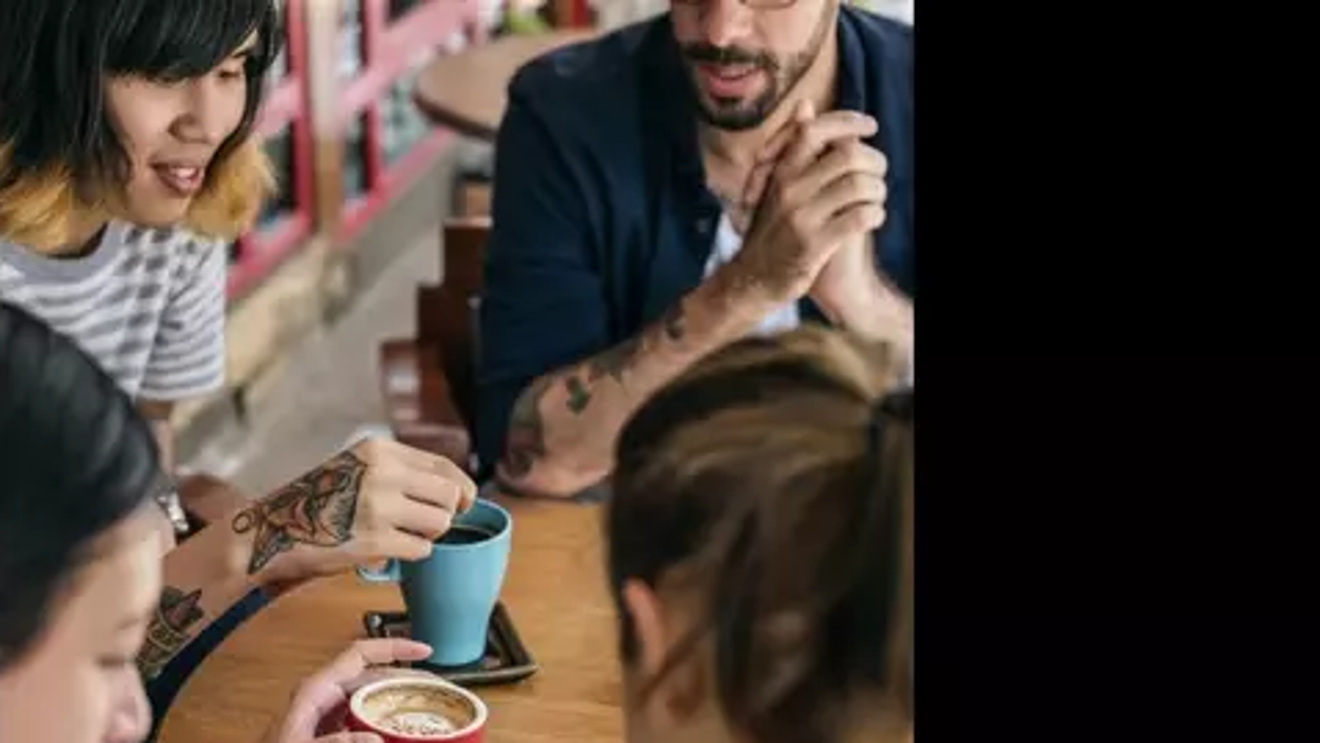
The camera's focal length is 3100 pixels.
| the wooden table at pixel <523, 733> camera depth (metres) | 2.23 |
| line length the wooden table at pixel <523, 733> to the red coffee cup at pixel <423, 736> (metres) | 0.15 |
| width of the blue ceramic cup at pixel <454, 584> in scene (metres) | 0.10 |
